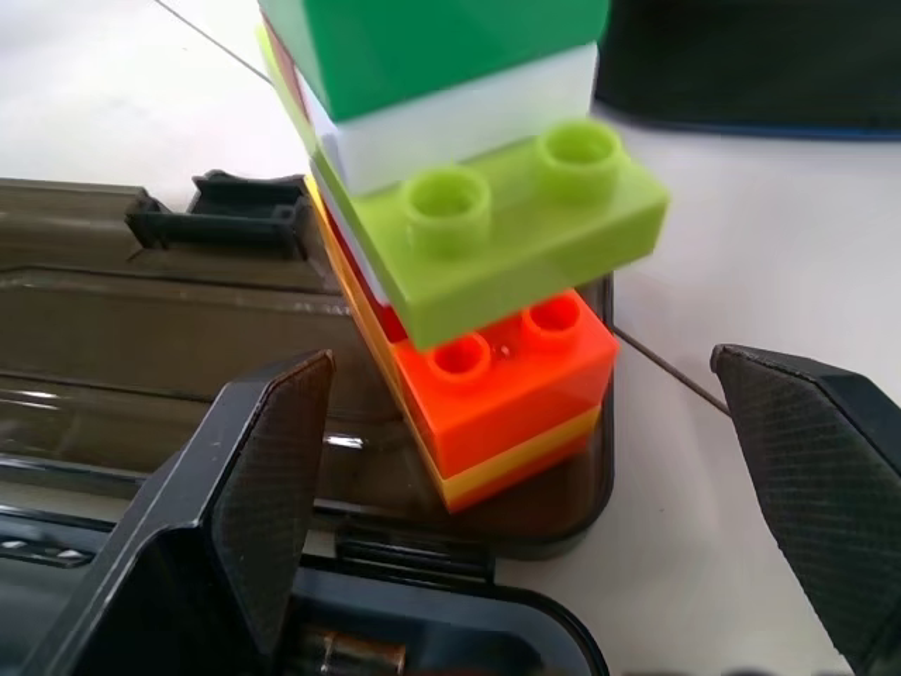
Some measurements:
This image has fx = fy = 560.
> To swap the places of the dark lid and the bottom orange brick near column 532, row 457, which way in the image must the dark lid move, left or right?
1: right
2: left
1
> Switching this landscape shot to portrait by rotating it 90 degrees to the left, is the dark lid above or below the bottom orange brick near column 532, row 457?
1: above
2: below
2
